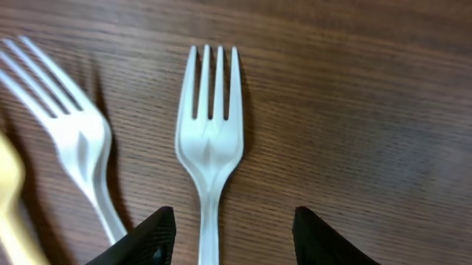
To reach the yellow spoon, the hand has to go left.
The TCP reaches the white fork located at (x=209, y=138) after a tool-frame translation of 1 cm to the left, 3 cm up and 2 cm forward.
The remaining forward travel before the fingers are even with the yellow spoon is 2 cm.
